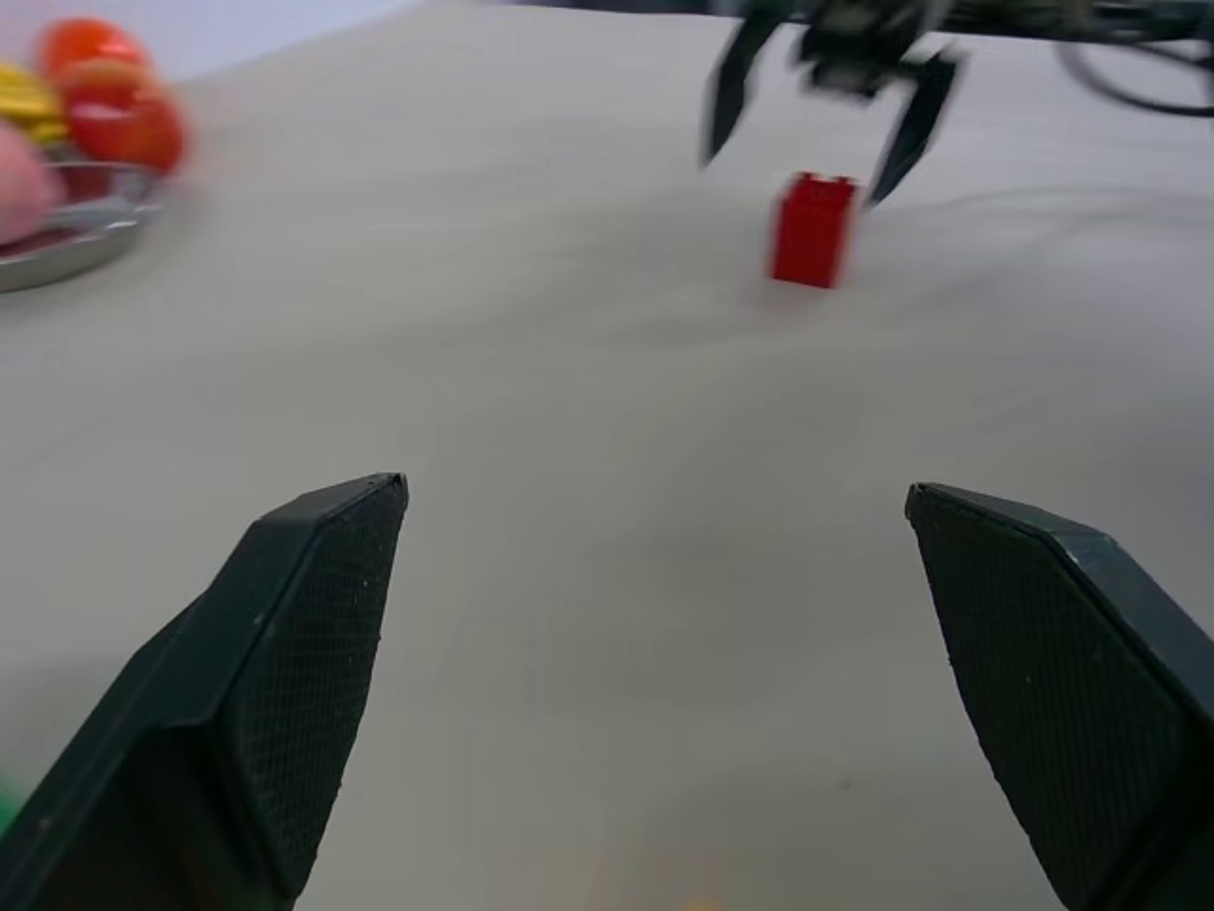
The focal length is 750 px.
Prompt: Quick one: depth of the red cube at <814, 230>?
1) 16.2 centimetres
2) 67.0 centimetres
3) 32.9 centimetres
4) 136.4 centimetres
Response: 3

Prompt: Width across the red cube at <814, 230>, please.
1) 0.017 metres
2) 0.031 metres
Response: 2

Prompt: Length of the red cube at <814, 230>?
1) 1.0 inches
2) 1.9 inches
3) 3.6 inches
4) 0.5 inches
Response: 2

